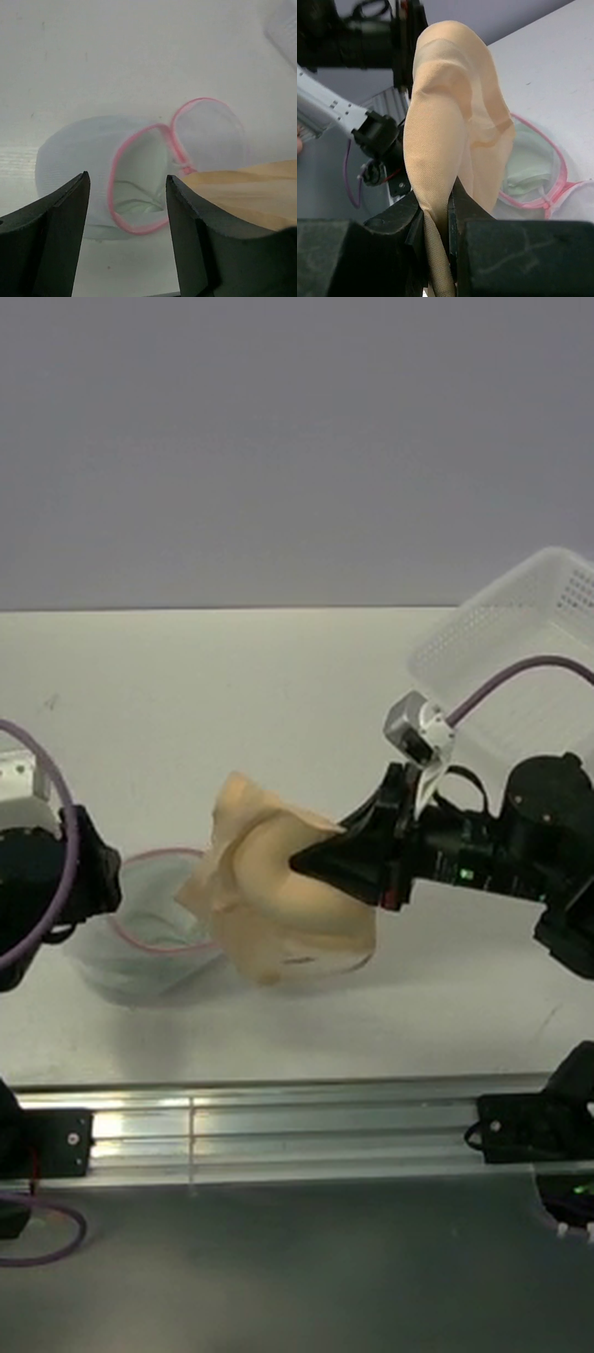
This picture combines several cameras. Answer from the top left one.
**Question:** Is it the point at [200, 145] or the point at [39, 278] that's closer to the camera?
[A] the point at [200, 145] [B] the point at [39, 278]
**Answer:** B

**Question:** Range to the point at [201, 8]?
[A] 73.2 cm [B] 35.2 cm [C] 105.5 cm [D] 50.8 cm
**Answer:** D

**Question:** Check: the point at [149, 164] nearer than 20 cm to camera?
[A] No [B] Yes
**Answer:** A

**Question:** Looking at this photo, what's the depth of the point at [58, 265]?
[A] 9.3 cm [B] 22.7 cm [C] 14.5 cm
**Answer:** A

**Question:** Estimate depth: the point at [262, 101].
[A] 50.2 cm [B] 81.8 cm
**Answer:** A

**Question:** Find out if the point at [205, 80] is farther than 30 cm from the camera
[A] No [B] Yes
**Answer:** B

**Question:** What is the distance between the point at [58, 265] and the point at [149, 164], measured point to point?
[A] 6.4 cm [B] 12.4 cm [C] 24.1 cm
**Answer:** C

